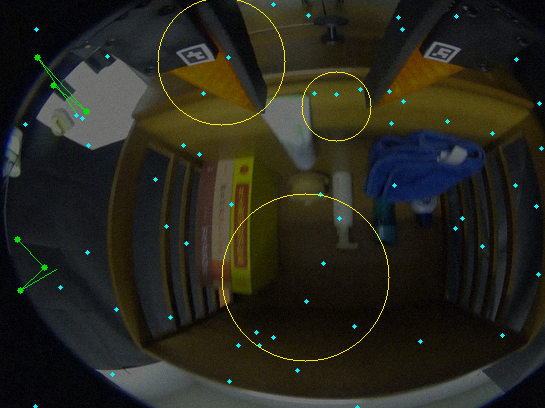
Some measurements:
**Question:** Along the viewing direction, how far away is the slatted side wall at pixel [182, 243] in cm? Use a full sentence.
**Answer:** The depth at the slatted side wall at pixel [182, 243] is 39.8 cm.

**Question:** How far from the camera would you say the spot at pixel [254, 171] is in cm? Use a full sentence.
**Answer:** By my estimate, the spot at pixel [254, 171] is 42.7 cm from the camera.

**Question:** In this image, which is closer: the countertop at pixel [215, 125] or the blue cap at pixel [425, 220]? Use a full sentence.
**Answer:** Between the countertop at pixel [215, 125] and the blue cap at pixel [425, 220], the lens is nearest to the countertop.

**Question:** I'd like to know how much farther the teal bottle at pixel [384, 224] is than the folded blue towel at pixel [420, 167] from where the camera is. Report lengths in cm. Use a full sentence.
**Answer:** How much farther the teal bottle at pixel [384, 224] is than the folded blue towel at pixel [420, 167] from the camera: 17.7 cm.

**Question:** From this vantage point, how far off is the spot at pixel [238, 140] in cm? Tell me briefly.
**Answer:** The spot at pixel [238, 140] sits 34.4 cm from the camera.

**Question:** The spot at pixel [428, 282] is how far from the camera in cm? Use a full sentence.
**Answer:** The range from the camera to the spot at pixel [428, 282] is 42.6 cm.

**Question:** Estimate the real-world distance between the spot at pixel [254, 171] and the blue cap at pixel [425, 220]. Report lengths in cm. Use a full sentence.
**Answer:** A straight line from the spot at pixel [254, 171] to the blue cap at pixel [425, 220] would be 42.0 cm long.

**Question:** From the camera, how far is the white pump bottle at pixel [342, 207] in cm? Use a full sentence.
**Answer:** The distance between the lens and the white pump bottle at pixel [342, 207] is 47.3 cm.

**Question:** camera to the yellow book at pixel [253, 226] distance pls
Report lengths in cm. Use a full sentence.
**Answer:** In this image, the depth of the yellow book at pixel [253, 226] is roughly 41.5 cm.

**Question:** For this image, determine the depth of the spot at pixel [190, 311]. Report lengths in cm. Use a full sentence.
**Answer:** The spot at pixel [190, 311] lies at roughly 36.1 cm from the camera.

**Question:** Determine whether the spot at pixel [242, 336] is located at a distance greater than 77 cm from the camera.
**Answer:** no

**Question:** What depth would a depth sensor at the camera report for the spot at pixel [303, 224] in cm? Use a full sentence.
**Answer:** The distance from the camera to the spot at pixel [303, 224] comes out to 55.7 cm.

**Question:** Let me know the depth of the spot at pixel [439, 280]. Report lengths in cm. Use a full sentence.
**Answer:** By my estimate, the spot at pixel [439, 280] is 41.5 cm from the camera.

